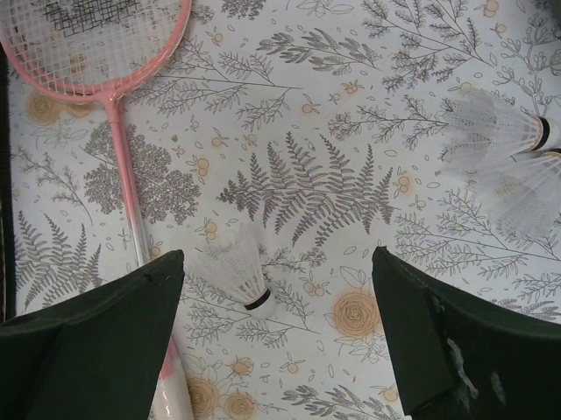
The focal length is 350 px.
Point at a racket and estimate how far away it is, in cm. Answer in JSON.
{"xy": [84, 52], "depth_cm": 33.4}
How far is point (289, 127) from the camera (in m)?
0.31
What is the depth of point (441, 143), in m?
0.29
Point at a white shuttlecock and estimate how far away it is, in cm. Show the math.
Pixel: (517, 192)
Edges: (513, 162), (532, 238)
Apparent size = sqrt((532 - 513)^2 + (238 - 162)^2) = 78 px
Physical size: about 6.5 cm
Distance from the camera = focal length * physical size / apparent size = 350 * 6.5 / 78 = 29.2 cm
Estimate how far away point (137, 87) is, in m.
0.31
